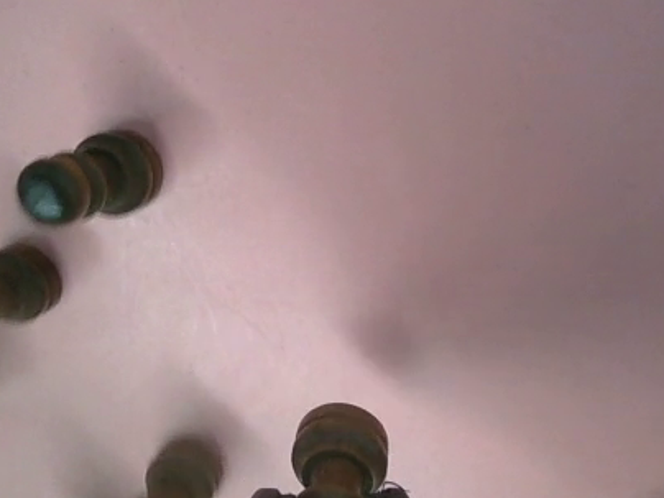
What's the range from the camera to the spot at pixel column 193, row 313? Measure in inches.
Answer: 5.1 in
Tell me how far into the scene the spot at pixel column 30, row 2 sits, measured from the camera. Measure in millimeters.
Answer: 119 mm
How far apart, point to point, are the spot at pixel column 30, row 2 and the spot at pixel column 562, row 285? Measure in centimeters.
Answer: 10.9 cm
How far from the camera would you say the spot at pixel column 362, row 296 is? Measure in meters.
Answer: 0.121 m
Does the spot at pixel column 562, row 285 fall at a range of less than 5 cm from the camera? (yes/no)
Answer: no
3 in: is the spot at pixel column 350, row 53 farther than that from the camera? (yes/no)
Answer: yes
